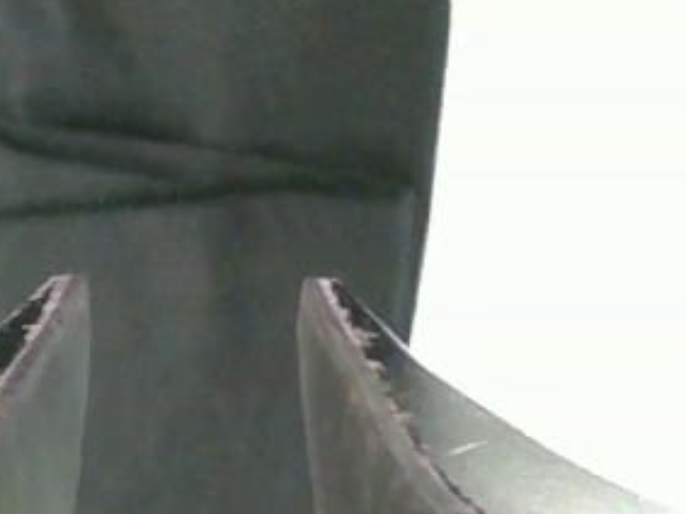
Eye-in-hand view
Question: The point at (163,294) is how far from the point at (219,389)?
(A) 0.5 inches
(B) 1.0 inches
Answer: B

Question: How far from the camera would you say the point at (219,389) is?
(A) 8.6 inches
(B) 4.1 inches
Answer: A

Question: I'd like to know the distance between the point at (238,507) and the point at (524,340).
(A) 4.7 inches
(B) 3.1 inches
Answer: B

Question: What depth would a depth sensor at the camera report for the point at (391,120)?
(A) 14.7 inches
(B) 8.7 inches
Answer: B

